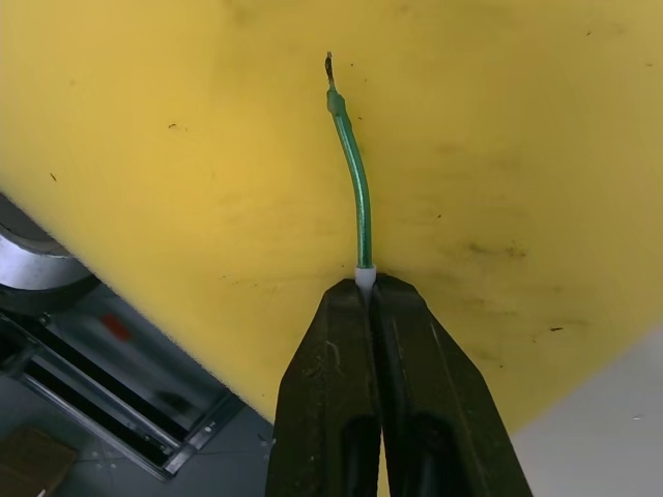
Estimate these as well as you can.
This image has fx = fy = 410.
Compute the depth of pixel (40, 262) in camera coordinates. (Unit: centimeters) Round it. 24
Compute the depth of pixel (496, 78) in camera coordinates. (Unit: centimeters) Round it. 8
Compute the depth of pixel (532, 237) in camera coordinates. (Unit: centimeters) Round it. 9
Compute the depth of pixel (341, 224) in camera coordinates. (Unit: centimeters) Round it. 9
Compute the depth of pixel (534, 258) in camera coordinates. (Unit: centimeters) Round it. 9
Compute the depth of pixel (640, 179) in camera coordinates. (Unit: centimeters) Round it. 9
